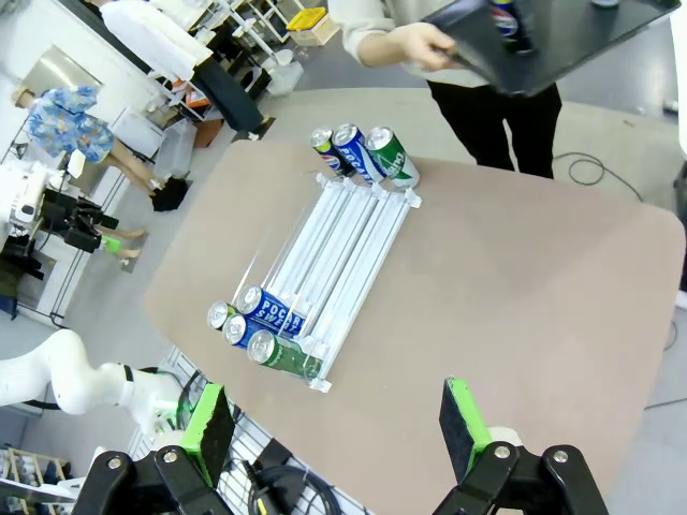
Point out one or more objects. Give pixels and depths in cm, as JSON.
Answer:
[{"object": "rack", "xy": [344, 259], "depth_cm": 72.3}]

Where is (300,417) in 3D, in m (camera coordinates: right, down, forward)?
(-0.076, 0.259, 0.641)

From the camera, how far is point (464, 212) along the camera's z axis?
0.637 meters

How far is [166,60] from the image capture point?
195.9cm

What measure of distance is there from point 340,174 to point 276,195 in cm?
18.8

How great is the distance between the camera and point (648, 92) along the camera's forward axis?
1.332 m

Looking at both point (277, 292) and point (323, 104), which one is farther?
point (323, 104)

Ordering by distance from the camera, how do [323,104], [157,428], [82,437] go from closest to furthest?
[157,428] < [323,104] < [82,437]

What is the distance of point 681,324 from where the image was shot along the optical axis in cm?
99.9

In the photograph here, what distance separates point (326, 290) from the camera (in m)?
0.714

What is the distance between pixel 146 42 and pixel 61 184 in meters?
1.861

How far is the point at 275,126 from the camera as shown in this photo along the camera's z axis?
2.712 metres

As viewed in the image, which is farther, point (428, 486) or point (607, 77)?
point (607, 77)

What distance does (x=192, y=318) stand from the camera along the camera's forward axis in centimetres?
90.5

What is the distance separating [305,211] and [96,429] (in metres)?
3.034

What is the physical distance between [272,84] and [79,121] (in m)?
1.502

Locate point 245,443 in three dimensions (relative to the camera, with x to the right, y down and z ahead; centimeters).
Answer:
(-23.6, 42.0, 85.2)

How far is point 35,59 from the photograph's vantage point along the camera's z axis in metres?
2.429
